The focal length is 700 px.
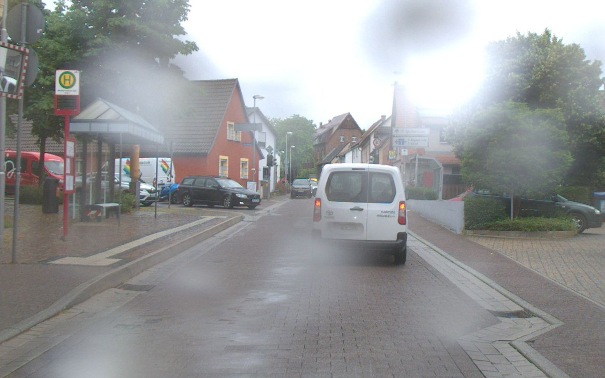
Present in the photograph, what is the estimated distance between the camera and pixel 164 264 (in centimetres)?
1295

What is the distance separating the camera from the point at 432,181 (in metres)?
36.7

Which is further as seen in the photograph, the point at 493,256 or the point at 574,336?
the point at 493,256

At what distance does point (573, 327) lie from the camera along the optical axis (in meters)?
7.23

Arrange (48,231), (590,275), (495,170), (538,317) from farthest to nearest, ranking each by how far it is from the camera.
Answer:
(495,170), (48,231), (590,275), (538,317)

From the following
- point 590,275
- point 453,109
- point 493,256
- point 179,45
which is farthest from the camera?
point 453,109

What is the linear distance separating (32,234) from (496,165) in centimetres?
1197

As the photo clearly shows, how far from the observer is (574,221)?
20.8m

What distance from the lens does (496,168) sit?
1941cm

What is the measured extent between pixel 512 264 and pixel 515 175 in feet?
22.8

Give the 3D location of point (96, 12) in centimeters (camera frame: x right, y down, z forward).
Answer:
(-714, -584, 2477)

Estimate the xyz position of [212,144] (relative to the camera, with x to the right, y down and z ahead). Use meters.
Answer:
(-5.88, -2.79, 46.37)

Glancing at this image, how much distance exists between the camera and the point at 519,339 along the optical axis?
6812 mm

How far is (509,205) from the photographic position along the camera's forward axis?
2144cm

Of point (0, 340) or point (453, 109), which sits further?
point (453, 109)

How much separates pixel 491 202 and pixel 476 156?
1450 mm

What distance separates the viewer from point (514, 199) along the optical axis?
19.3 metres

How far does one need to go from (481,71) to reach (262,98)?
14.1 m

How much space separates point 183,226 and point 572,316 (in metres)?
13.2

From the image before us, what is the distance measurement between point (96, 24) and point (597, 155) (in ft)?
80.5

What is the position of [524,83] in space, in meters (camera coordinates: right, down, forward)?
(10.97, -4.94, 33.88)

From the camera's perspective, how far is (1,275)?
9922 mm

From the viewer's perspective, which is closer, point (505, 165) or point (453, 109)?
point (505, 165)
